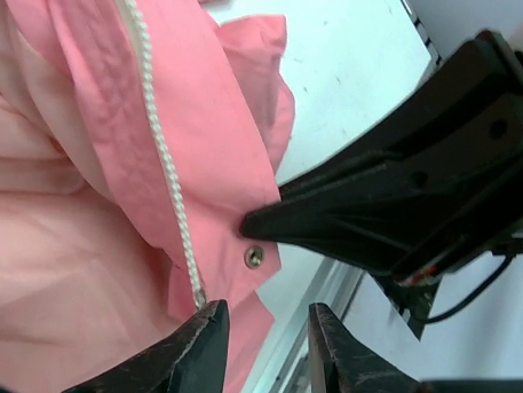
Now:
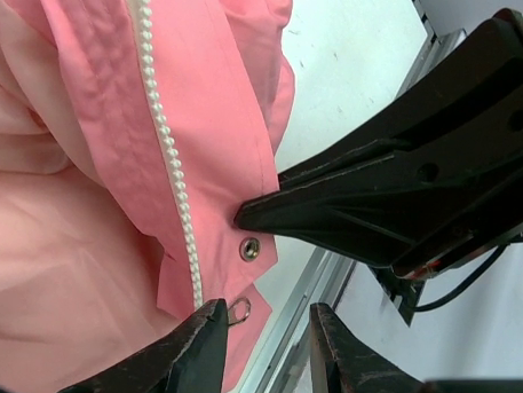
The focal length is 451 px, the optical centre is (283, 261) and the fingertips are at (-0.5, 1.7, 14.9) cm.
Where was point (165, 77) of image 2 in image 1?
[165, 102]
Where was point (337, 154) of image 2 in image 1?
[333, 166]
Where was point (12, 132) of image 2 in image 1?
[34, 157]
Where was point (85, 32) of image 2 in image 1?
[97, 67]
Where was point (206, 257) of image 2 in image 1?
[210, 265]
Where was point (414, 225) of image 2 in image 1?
[409, 231]
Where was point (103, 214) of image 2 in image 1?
[116, 230]
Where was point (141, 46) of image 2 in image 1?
[142, 76]
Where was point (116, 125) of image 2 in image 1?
[124, 146]
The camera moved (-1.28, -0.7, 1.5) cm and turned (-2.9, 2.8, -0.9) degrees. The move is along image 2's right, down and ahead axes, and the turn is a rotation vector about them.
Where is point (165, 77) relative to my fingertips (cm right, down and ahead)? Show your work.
Same point in image 1: (165, 102)
Lens distortion: small
Without the rotation = (165, 102) rotated by (2.9, -2.8, 0.9) degrees = (141, 71)
Parallax in x = 141 - 165 = -24 px
Pixels from centre = 141 - 283 = -142 px
Depth = (focal length * move right - pixels from centre * move ahead) / parallax = (451 * (-1.28) - (-142) * 1.5) / (-24) = (-577.28 - (-213)) / (-24) = -364.28 / (-24) = 15.2 cm
Right of the camera = (x - centre x) * depth / focal length = (165 - 283) * 15.2 / 451 = -4.0 cm
Down from the camera = (y - centre y) * depth / focal length = (77 - 261) * 15.2 / 451 = -6.2 cm
Offset = (right, down, depth) - fingertips = (-4.0, -6.2, 15.2) - (-0.5, 1.7, 14.9) = (-3.5, -7.9, 0.3) cm
Between the fingers? no
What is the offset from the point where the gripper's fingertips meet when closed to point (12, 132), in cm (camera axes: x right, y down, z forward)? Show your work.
Same point in image 1: (34, 157)
Lens distortion: small
Without the rotation = (34, 157) rotated by (2.9, -2.8, 0.9) degrees = (3, 125)
Parallax in x = 3 - 12 = -9 px, too small to triangulate
Depth: about 17.0 cm
Right of the camera: about -10.4 cm
Down from the camera: about -4.9 cm
Offset = (right, down, depth) - fingertips = (-10.4, -4.9, 17.0) - (-0.5, 1.7, 14.9) = (-9.9, -6.6, 2.1) cm
Between the fingers? no
